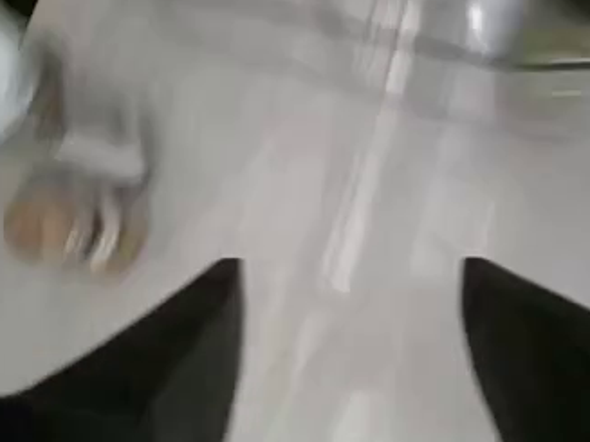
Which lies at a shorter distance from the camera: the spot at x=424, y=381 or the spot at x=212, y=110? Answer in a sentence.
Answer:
In this photo, of the spot at x=424, y=381 and the spot at x=212, y=110, the one closer to the camera is the spot at x=424, y=381.
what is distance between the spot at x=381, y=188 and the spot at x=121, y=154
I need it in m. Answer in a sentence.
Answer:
A straight line from the spot at x=381, y=188 to the spot at x=121, y=154 would be 0.119 m long.
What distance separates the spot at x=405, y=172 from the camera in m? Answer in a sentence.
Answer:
The distance between the camera and the spot at x=405, y=172 comes out to 0.267 m.
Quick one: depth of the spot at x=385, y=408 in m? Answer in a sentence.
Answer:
Measured from the camera, the spot at x=385, y=408 is 0.255 m away.
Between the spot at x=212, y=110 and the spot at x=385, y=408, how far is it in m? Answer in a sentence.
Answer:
The distance from the spot at x=385, y=408 to the spot at x=212, y=110 is 0.162 m.
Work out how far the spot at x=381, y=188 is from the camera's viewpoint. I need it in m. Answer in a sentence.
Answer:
The depth of the spot at x=381, y=188 is 0.269 m.
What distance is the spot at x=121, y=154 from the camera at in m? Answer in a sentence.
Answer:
Looking through the camera, the spot at x=121, y=154 is about 0.264 m away.
